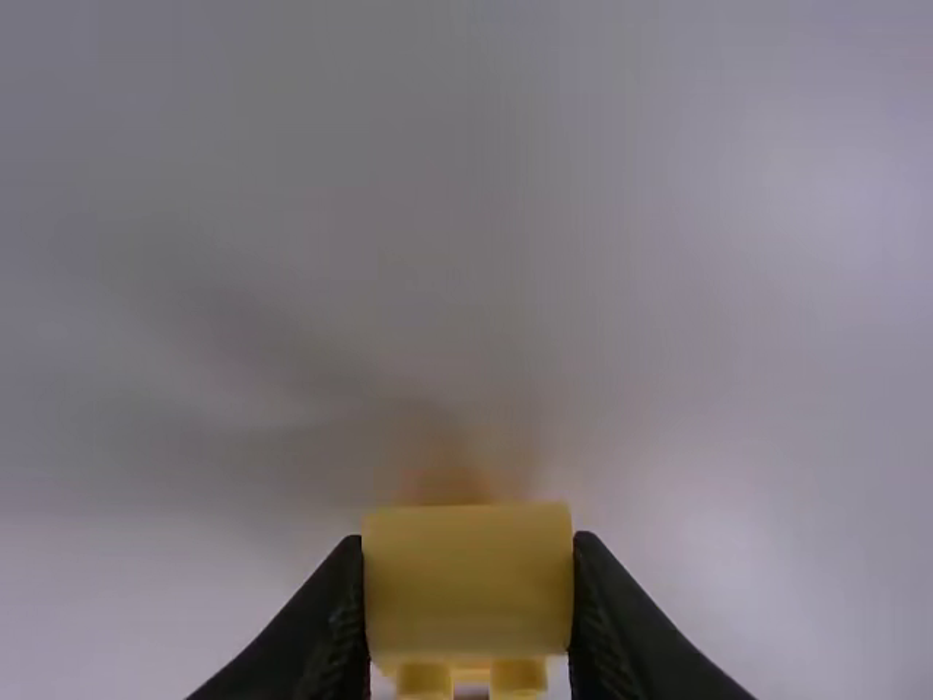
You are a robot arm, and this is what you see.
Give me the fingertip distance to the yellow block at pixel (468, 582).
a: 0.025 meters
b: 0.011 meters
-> b
